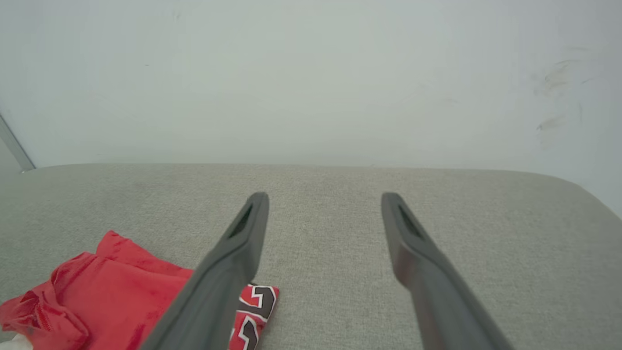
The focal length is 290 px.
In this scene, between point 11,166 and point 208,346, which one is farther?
point 11,166

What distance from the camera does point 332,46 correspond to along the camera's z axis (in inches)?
22.14

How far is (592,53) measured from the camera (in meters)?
0.478

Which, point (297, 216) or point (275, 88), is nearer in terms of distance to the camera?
point (297, 216)

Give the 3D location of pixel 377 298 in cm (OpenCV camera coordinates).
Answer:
(6.1, 11.3, 25.4)

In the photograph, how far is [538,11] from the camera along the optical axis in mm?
469

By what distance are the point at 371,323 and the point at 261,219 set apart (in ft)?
0.625

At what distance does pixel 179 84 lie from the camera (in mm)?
664

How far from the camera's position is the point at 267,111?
2.144 feet

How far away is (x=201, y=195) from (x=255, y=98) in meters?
0.298

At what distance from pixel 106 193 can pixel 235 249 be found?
493mm

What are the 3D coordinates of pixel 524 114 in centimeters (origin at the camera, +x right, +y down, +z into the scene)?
(42.8, -12.2, 55.1)

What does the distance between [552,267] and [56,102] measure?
1.087 m

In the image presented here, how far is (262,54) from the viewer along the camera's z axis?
59.6 cm

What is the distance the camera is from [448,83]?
1.815 ft

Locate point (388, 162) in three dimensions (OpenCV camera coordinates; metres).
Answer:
(0.181, -0.030, 0.658)

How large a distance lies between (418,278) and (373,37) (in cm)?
55.8

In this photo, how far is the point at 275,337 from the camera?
0.231 meters

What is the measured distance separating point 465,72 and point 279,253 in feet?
1.616

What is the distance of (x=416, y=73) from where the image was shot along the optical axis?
55.6 cm

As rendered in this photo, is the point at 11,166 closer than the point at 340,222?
No

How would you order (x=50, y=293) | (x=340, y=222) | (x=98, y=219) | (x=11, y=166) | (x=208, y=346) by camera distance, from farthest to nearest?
(x=11, y=166)
(x=98, y=219)
(x=340, y=222)
(x=50, y=293)
(x=208, y=346)

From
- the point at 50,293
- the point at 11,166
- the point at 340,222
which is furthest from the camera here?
the point at 11,166
